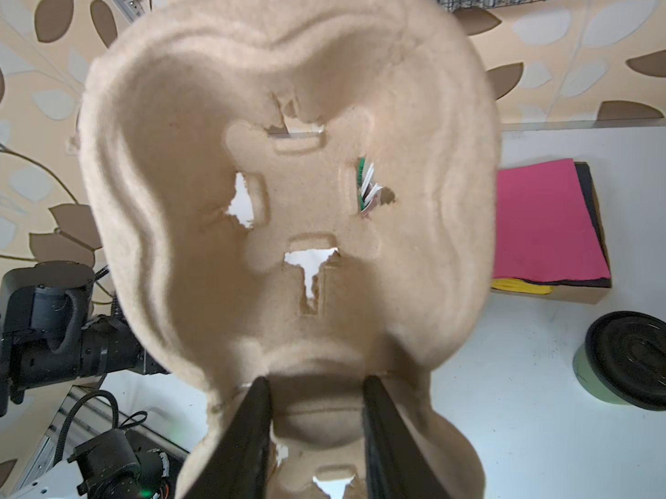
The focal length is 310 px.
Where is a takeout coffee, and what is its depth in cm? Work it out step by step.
Pixel: (642, 362)
Endpoints: (632, 404), (647, 315)
Apparent size = √((647 − 632)² + (404 − 315)²) = 90 px
Real size ≈ 8.8 cm
Depth = focal length × real size ÷ apparent size = 310 × 8.8 ÷ 90 = 30.3 cm
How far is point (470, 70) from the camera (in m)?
0.067
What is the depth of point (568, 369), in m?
0.417
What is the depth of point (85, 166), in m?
0.071
